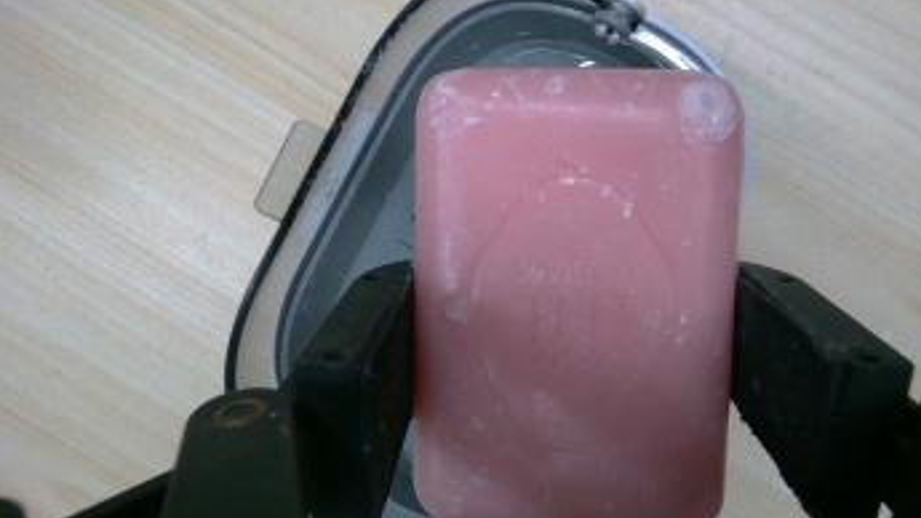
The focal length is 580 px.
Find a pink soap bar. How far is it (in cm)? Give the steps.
Position in the image: (577, 161)
Edges: (417, 298), (731, 304)
Apparent size = √((731 − 417)² + (304 − 298)²) = 314 px
Physical size ≈ 4.8 cm
Distance = focal length × physical size / apparent size = 580 × 4.8 / 314 = 8.9 cm
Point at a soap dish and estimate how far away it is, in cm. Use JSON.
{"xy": [503, 14], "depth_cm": 16.2}
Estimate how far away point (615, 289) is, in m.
0.087
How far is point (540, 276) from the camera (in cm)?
8.7
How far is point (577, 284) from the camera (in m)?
0.087
